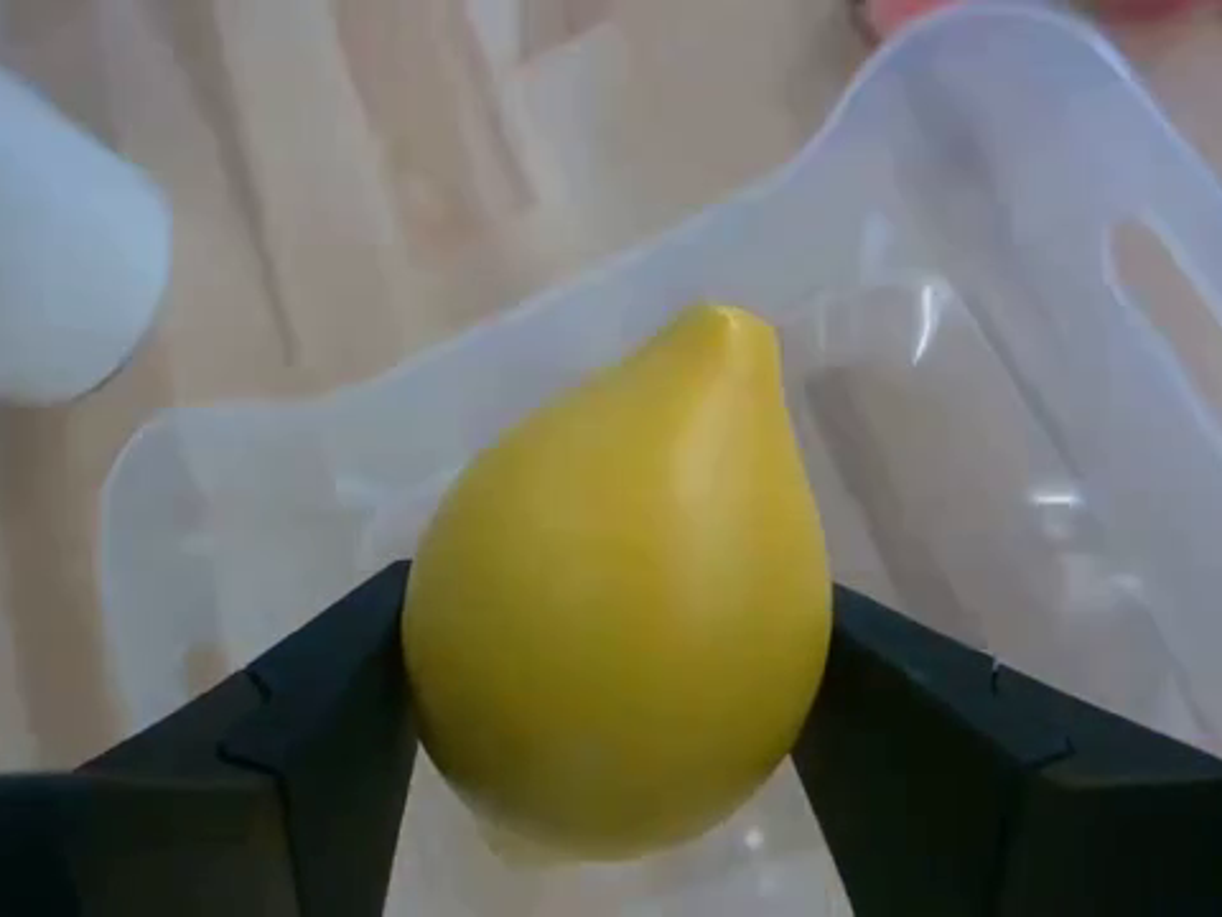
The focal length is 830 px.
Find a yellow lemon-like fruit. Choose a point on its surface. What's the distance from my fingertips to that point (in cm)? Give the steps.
Where the fingertips would meet: at (616, 595), depth ≈ 10.9 cm
Yellow lemon-like fruit: at (622, 594), depth ≈ 7.2 cm
Ahead = object depth - fingertip depth = 7.2 - 10.9 = -3.7 cm
Right of the fingertips ≈ -0.3 cm
Down from the fingertips ≈ -0.6 cm
Distance = √(ahead² + right² + down²) = √((-3.7)² + (-0.3)² + (-0.6)²) = 3.8 cm
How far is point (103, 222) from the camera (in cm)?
25.3
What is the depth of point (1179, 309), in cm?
18.5
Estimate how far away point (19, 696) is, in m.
0.259
